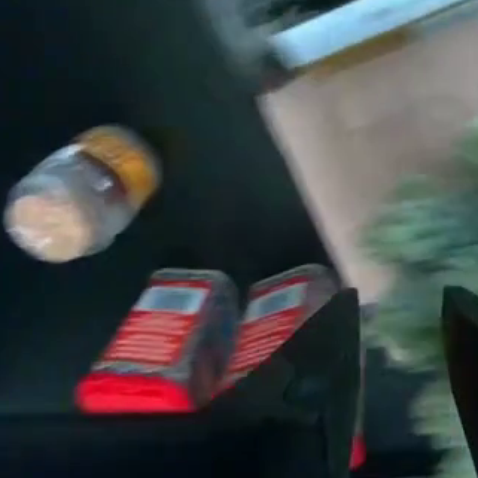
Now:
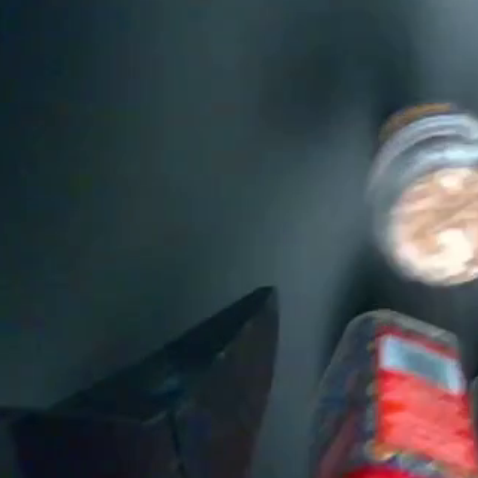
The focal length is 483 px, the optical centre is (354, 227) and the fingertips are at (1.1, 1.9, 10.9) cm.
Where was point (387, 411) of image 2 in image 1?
[123, 337]
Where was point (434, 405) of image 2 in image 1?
[166, 325]
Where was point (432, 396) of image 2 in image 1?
[168, 320]
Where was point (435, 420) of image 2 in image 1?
[157, 335]
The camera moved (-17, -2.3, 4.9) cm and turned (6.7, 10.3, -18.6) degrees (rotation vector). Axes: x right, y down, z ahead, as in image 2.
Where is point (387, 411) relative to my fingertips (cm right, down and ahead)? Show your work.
Match in image 1: (123, 337)
Lens distortion: small
With the camera's turn undone = (123, 337) rotated by (-6.7, -10.3, 18.6) degrees = (-40, 307)
Disparity in x = -40 - 387 = -427 px
Pixels from centre = -40 - 354 = -394 px
Depth = (focal length * move right - pixels from centre * move ahead) / disparity = (483 * (-17) - (-394) * 4.9) / (-427) = (-8211 - (-1930.6)) / (-427) = -6280.4 / (-427) = 14.7 cm
Right of the camera = (x - centre x) * depth / focal length = (387 - 354) * 14.7 / 483 = 1.0 cm
Down from the camera = (y - centre y) * depth / focal length = (411 - 227) * 14.7 / 483 = 5.6 cm
Offset = (right, down, depth) - fingertips = (1.0, 5.6, 14.7) - (1.1, 1.9, 10.9) = (-0.1, 3.7, 3.8) cm
Is that point where the fingertips would close? no
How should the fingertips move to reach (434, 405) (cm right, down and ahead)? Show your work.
Match in image 1: (166, 325)
Lens distortion: small
With the camera's turn undone = (166, 325) rotated by (-6.7, -10.3, 18.6) degrees = (17, 308)
Disparity in x = 17 - 434 = -417 px
Pixels from centre = 17 - 354 = -337 px
Depth = (focal length * move right - pixels from centre * move ahead) / disparity = (483 * (-17) - (-337) * 4.9) / (-417) = (-8211 - (-1651.3)) / (-417) = -6559.7 / (-417) = 15.7 cm
Right of the camera = (x - centre x) * depth / focal length = (434 - 354) * 15.7 / 483 = 2.6 cm
Down from the camera = (y - centre y) * depth / focal length = (405 - 227) * 15.7 / 483 = 5.8 cm
Offset = (right, down, depth) - fingertips = (2.6, 5.8, 15.7) - (1.1, 1.9, 10.9) = (1.5, 3.9, 4.8) cm
Is that point where the fingertips would close? no
